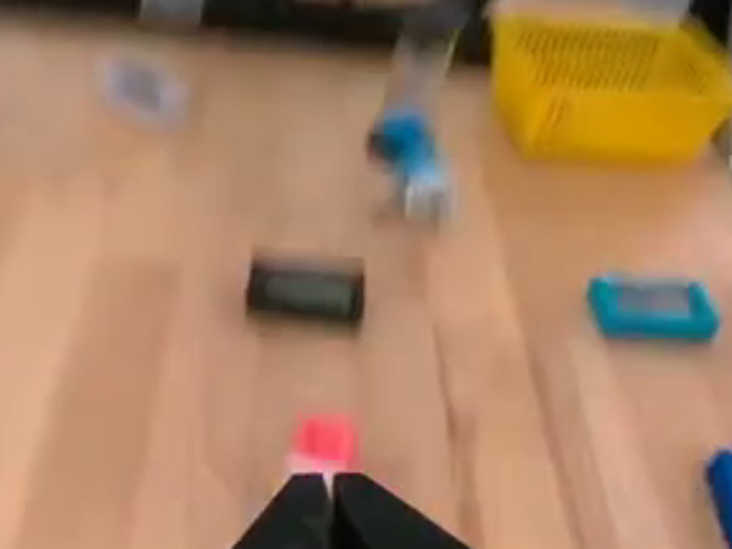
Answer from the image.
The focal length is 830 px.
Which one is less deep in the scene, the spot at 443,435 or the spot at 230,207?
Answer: The spot at 443,435.
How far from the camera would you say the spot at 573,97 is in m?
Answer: 0.579 metres.
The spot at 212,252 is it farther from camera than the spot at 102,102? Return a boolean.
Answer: False
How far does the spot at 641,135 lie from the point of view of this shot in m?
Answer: 0.606 metres.
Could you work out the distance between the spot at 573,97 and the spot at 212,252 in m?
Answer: 0.269 metres.
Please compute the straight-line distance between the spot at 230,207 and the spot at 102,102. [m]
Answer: 0.144 metres.
